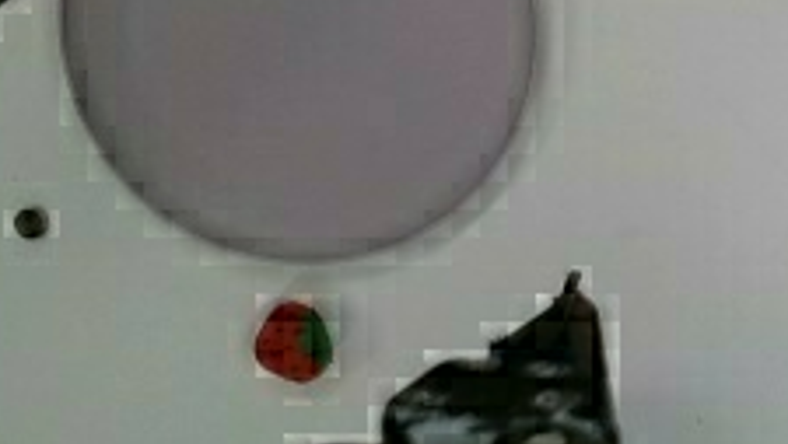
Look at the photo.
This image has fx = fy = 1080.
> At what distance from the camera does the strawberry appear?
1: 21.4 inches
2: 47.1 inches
1
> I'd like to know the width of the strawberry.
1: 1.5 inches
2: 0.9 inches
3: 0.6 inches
1
